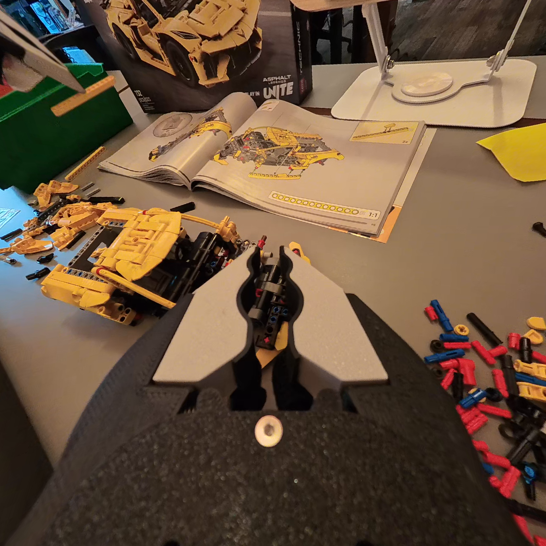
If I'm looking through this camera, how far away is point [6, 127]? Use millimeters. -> about 381 millimeters
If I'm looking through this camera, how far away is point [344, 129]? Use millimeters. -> about 321 millimeters
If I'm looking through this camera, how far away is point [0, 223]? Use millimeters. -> about 408 millimeters
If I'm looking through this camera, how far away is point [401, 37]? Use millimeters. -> about 2055 millimeters
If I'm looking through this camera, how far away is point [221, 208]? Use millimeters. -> about 294 millimeters
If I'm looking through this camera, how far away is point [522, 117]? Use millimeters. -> about 259 millimeters
